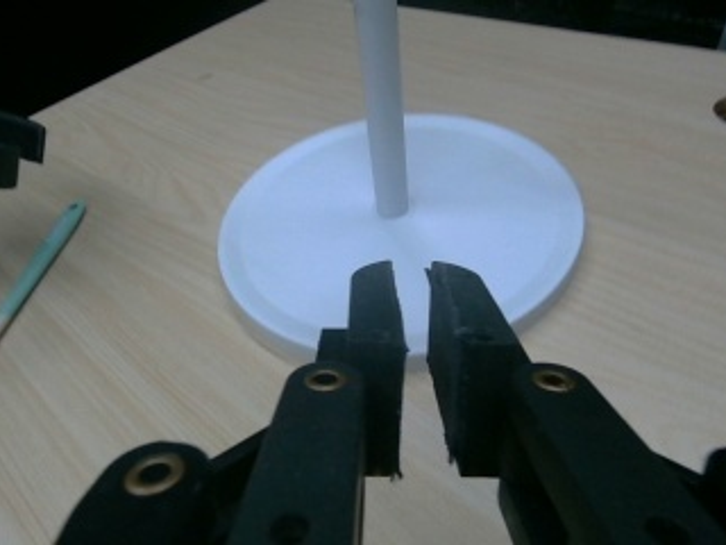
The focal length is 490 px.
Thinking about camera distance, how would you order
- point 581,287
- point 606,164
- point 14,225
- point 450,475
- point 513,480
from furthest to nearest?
1. point 14,225
2. point 606,164
3. point 581,287
4. point 450,475
5. point 513,480

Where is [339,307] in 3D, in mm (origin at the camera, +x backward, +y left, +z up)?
(-244, 12, -17)

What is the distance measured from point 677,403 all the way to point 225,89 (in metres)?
0.43

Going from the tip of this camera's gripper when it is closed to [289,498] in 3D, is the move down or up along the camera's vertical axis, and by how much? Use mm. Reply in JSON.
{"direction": "down", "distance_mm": 17}

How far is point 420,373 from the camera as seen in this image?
224 millimetres

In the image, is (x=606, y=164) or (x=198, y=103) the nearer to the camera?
(x=606, y=164)

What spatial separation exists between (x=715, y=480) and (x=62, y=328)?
0.998ft

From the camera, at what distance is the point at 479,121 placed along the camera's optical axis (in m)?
0.34

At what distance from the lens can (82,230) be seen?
33.9cm

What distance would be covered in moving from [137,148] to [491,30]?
1.124 ft

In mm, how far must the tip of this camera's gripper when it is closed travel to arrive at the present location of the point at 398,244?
159

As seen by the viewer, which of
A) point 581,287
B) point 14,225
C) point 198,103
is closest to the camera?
point 581,287

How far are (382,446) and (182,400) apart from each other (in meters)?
0.18

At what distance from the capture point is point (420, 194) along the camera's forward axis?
0.29 m

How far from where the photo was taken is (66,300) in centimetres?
29.2

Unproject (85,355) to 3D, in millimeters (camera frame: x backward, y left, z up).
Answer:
(-260, 146, -44)

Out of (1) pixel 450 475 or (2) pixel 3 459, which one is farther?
(2) pixel 3 459

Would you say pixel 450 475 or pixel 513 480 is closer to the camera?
pixel 513 480

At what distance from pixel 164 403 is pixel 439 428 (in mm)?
128

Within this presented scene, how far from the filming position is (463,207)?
28.3 centimetres

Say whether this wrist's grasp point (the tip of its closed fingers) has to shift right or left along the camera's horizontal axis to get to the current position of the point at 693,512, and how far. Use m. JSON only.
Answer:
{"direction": "right", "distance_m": 0.022}

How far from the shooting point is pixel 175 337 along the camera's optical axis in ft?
0.85

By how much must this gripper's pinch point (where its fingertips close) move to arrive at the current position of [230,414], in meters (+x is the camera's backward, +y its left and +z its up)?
(-0.111, 0.070, -0.058)

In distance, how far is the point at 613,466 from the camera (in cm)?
5.4

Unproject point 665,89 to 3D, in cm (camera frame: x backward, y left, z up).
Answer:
(-35.9, -22.4, 13.5)

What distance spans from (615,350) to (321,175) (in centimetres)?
20.1

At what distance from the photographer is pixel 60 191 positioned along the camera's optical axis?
0.38m
